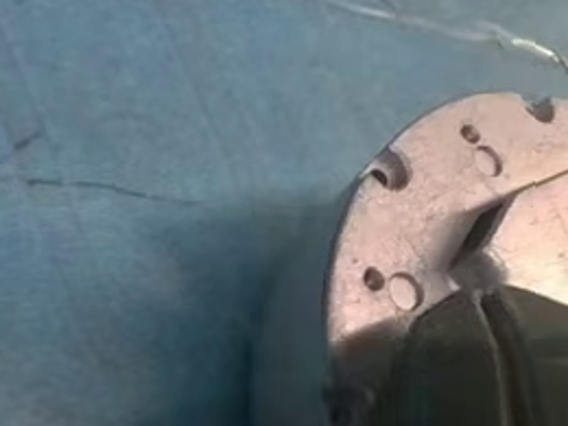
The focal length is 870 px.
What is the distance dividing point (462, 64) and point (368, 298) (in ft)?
0.447

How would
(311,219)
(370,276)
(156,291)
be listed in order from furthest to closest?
(311,219) → (156,291) → (370,276)

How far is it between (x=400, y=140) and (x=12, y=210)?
0.053m

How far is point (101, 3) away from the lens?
14.9 centimetres

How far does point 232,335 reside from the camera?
131mm

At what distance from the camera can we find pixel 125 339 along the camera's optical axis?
4.68 inches

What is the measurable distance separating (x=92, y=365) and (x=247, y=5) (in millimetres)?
89

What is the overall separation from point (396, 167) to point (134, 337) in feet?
0.140

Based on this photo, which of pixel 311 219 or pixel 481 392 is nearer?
pixel 481 392

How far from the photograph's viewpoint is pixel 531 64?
25.6cm

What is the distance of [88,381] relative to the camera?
0.113 meters

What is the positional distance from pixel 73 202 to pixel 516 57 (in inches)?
6.51

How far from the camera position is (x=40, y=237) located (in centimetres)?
11.9

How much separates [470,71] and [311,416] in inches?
5.68

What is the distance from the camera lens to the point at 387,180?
4.60 inches

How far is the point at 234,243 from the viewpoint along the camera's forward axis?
0.460 feet

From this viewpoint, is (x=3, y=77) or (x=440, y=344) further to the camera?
(x=3, y=77)

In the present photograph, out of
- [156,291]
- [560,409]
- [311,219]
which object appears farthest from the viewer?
[311,219]

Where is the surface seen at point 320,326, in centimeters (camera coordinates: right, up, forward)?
(0.5, -1.4, 10.4)

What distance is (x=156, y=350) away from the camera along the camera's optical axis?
0.121 m

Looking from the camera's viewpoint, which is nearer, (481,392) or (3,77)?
(481,392)

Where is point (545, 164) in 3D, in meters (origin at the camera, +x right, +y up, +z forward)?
(0.039, 0.007, 0.126)

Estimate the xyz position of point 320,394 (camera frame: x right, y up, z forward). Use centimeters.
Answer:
(0.5, -2.2, 10.4)
